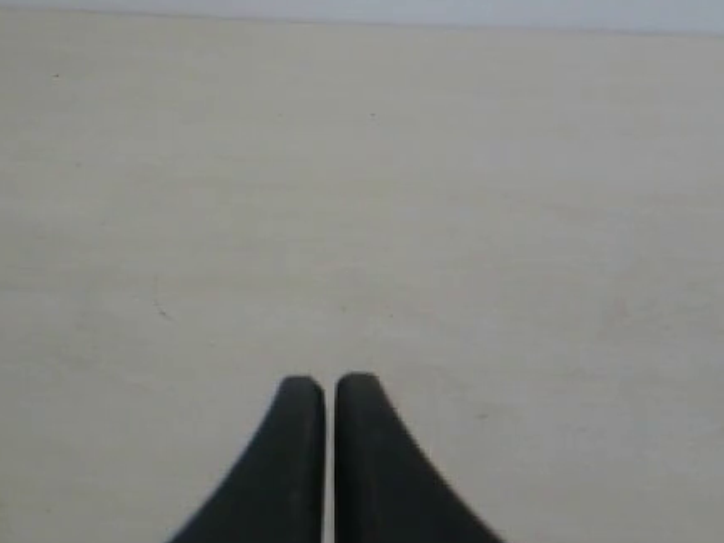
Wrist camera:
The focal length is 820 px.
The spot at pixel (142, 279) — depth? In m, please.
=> 0.399 m from the camera.
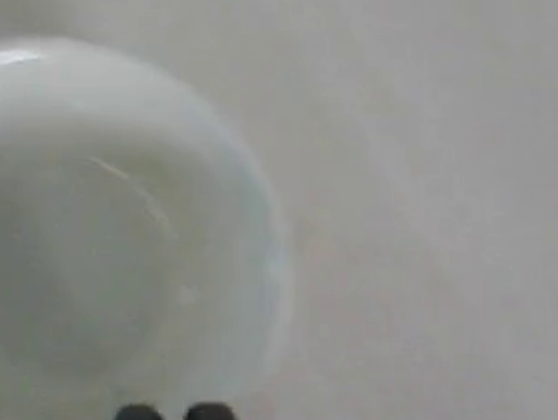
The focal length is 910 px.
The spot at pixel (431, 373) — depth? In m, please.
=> 0.341 m from the camera.
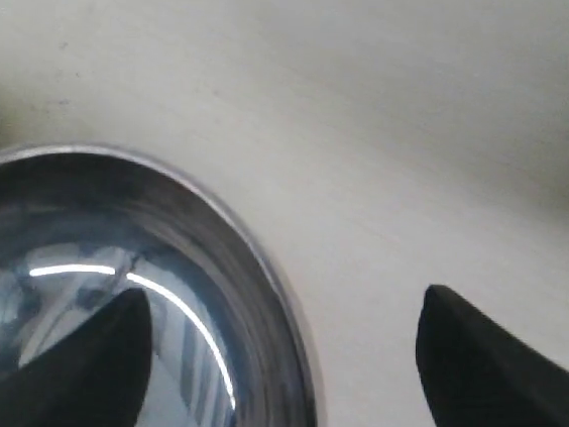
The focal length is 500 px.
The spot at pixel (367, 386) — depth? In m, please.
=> 0.158 m from the camera.
